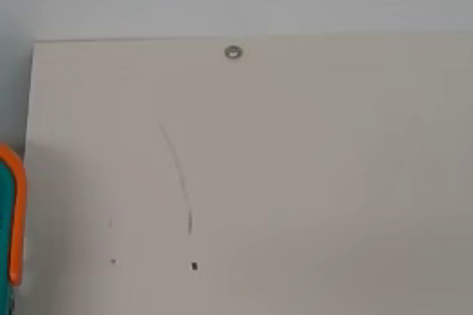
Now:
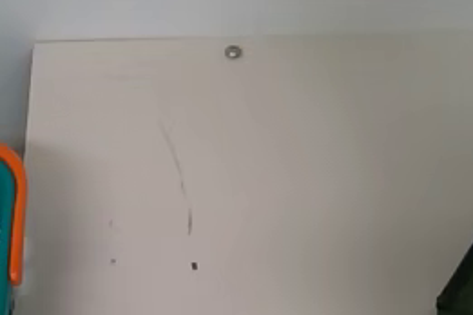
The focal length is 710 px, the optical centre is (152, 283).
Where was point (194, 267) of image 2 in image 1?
[194, 268]
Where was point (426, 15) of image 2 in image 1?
[427, 16]
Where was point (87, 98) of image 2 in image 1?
[88, 99]
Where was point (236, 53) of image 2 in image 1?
[237, 53]
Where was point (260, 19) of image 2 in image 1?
[260, 19]
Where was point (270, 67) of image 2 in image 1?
[271, 68]
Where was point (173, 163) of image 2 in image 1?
[173, 164]
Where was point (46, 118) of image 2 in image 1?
[46, 118]
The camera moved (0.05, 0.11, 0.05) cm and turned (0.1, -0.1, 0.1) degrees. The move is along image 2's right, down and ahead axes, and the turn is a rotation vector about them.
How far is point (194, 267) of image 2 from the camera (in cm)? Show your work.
Match in image 1: (194, 268)
Lens distortion: small
Corrected for the turn = (194, 268) rotated by (-0.1, 0.1, -0.1) degrees = (195, 269)
Parallax in y = 269 - 267 = 2 px, too small to triangulate
Depth ≈ 49.7 cm
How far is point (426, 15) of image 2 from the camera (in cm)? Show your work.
Match in image 1: (427, 16)
Lens distortion: small
Corrected for the turn = (427, 16) rotated by (-0.1, 0.1, -0.1) degrees = (428, 17)
Parallax in x = 428 - 426 = 2 px, too small to triangulate
Depth ≈ 57.6 cm
